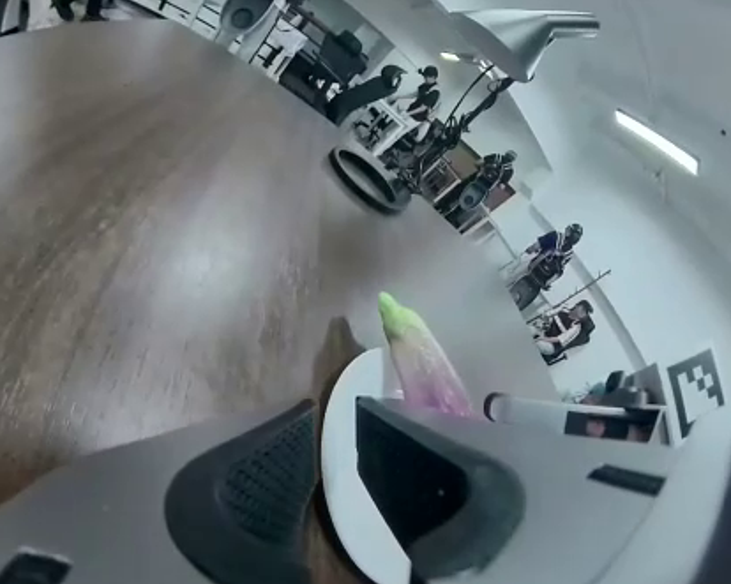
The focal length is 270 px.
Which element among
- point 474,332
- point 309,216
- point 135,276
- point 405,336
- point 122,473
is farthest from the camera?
point 474,332

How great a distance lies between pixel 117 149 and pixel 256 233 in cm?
11.8

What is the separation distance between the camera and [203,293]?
128mm

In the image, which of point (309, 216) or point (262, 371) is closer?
point (262, 371)

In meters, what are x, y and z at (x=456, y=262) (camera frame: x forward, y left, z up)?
(0.573, -0.199, 0.064)

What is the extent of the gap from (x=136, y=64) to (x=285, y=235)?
27.2 centimetres

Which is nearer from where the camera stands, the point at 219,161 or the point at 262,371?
the point at 262,371

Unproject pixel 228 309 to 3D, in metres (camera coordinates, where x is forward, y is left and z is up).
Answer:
(0.135, 0.075, -0.011)

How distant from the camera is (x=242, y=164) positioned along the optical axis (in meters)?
0.213

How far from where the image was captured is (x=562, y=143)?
350.3 centimetres

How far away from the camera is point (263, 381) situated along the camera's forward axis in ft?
0.423

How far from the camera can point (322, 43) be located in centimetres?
200.1

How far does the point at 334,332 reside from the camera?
7.38 inches

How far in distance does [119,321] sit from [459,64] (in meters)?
5.146

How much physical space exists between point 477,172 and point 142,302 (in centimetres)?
440.6

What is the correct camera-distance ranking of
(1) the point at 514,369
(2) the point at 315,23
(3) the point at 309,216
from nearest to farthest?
(3) the point at 309,216
(1) the point at 514,369
(2) the point at 315,23

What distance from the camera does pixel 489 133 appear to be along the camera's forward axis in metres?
3.849

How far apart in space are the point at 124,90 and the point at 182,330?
235 millimetres

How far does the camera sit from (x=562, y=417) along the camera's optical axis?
0.560ft

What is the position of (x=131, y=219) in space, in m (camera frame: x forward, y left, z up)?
(0.111, 0.128, 0.039)

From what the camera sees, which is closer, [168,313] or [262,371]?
[168,313]

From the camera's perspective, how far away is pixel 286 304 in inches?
6.66

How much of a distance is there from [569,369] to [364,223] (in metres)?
4.157
